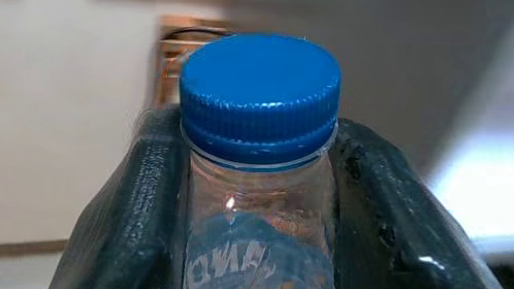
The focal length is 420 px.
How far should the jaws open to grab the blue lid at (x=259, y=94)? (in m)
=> Approx. 0.028 meters.
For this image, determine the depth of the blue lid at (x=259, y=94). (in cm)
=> Approx. 6.9 centimeters.
